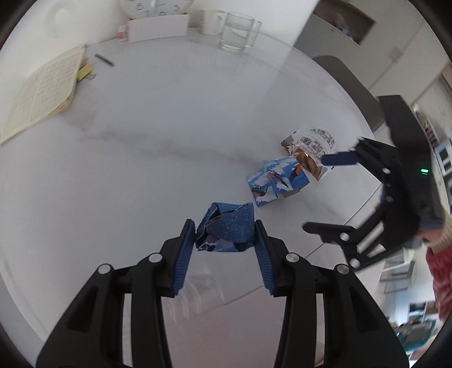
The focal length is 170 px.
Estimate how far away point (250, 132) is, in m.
0.284
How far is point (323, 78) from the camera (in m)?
0.498
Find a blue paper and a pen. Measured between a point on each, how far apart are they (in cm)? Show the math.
Blue paper: pixel (226, 226), depth ≈ 9.7 cm
Pen: pixel (106, 60), depth ≈ 28.6 cm
Gap across the image ≈ 46.0 cm
Depth gap = 28.6 - 9.7 = 18.9 cm
Distance = sqrt(gap across the image^2 + depth gap^2) = sqrt(46.0^2 + 18.9^2) = 49.7 cm
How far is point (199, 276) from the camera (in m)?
0.185
